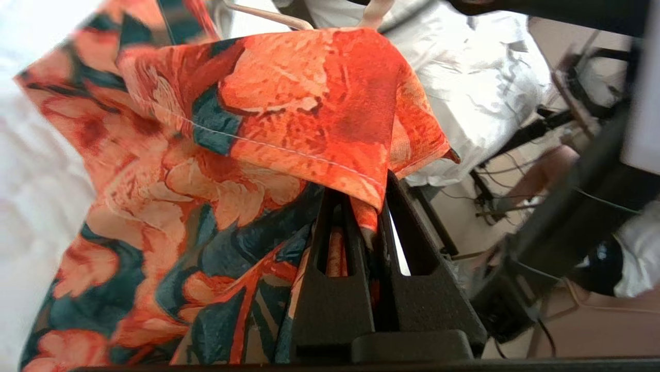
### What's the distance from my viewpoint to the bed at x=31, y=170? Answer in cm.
approx. 33 cm

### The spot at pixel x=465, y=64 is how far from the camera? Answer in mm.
approx. 1036 mm

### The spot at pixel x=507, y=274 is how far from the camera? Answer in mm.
approx. 388 mm

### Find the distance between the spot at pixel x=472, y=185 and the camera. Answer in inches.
approx. 71 in

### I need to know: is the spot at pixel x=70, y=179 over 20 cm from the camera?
yes

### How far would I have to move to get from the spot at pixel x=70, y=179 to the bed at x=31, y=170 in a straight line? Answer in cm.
approx. 3 cm

